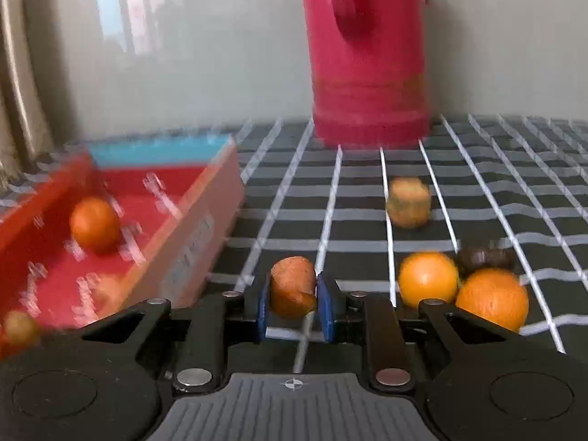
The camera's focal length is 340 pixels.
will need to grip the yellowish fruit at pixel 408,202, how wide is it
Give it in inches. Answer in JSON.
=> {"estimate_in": 1.3}
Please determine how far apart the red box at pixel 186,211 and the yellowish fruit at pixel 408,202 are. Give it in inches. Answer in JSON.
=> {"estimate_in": 5.9}
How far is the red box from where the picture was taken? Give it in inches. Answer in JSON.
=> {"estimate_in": 7.2}
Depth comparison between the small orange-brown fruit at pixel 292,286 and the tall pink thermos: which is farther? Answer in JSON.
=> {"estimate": "tall pink thermos"}
